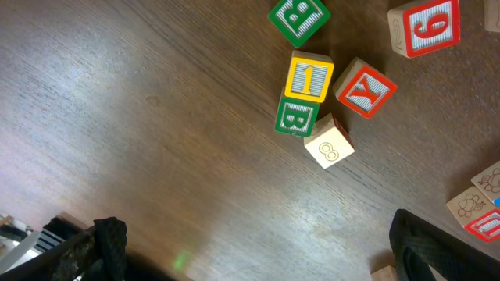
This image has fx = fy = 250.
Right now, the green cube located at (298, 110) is 12.3 centimeters from the gripper tips.
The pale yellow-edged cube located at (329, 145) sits 13.3 centimeters from the gripper's fingertips.
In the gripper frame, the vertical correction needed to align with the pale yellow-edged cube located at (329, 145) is 2.2 centimeters down.
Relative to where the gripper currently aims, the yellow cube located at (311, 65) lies 4.4 centimeters right and 4.1 centimeters up.
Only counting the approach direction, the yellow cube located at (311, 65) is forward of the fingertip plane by 11.5 centimeters.
